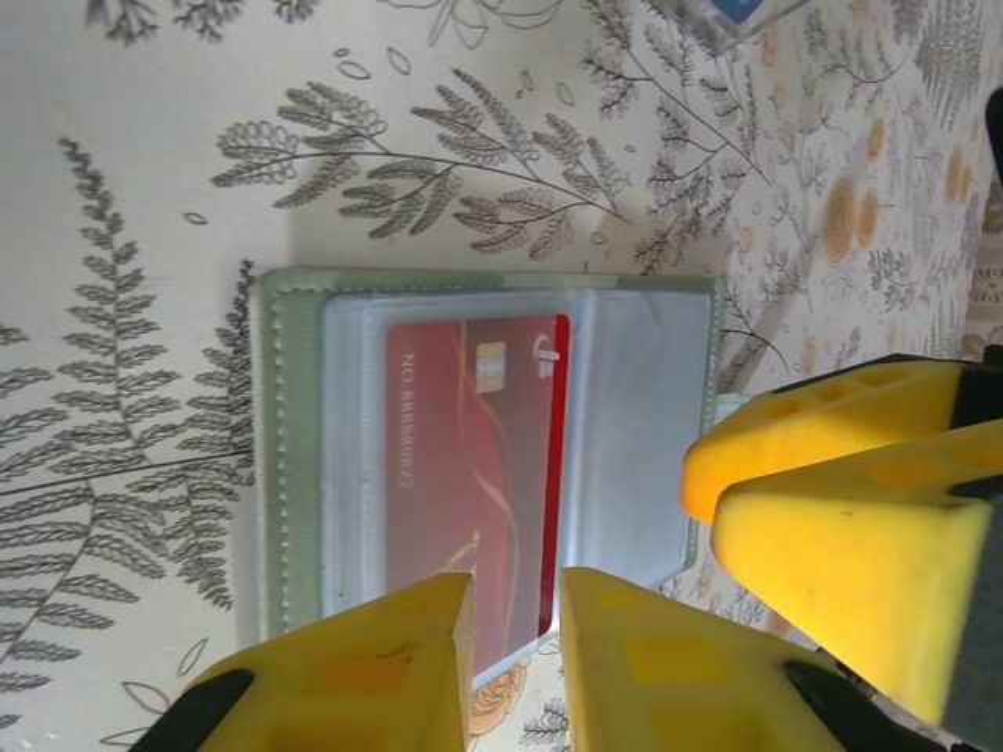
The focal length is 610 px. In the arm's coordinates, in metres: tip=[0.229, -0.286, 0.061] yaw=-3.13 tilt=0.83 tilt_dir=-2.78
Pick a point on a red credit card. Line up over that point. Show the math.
Red credit card: pixel (469, 470)
Going straight down, the gripper lands at: (382, 529)
Offset right in the picture ≈ 0.022 m
Offset up in the picture ≈ 0.006 m
Picture right, in the arm's axes = (cos(yaw), sin(yaw)) = (cos(-3.13), sin(-3.13)) = (-1.000, -0.012)
Picture up, in the arm's axes = (-sin(yaw), cos(yaw)) = (0.012, -1.000)
Move = offset right × picture right + offset up × picture up = 0.022 × (-1.000, -0.012) + 0.006 × (0.012, -1.000) = (-0.022, -0.006) m
New position = tip + move = (0.229, -0.286) + (-0.022, -0.006) = (0.207, -0.292) m
Length of the move = √((-0.022)² + (-0.006)²) = 0.023 m
Lined up to begin with (within 0.02 m)? 0.023 ≥ 0.02, so no
